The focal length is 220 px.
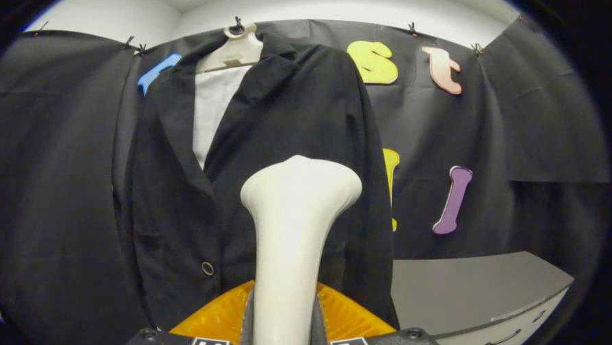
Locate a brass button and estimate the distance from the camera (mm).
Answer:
[208, 268], 252 mm

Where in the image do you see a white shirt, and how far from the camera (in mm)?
(212,109), 307 mm

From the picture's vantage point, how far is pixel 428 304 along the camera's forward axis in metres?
0.249

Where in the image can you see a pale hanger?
(233,52)

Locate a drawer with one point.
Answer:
[503, 339]

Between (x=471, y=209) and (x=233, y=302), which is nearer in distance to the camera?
(x=233, y=302)

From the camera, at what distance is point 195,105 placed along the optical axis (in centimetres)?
31.1

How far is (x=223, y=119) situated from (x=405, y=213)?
0.669 meters

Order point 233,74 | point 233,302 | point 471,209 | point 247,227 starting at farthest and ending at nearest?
point 471,209, point 233,74, point 247,227, point 233,302

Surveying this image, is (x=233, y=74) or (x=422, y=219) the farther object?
(x=422, y=219)

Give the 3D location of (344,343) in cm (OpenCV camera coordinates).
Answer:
(1.7, 7.2, 5.7)

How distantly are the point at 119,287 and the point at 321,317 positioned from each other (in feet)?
3.767

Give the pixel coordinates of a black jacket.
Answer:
(280, 150)

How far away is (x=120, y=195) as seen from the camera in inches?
27.77

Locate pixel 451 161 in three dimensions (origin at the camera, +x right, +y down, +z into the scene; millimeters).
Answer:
(542, -63, 693)

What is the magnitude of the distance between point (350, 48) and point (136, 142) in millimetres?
824

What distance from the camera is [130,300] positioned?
641 mm

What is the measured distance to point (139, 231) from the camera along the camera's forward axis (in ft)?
0.910

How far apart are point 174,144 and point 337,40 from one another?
832 mm

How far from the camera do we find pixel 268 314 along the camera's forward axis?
89mm

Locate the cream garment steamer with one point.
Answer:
(293,246)

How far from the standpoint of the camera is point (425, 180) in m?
0.702

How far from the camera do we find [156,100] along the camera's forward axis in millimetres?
288
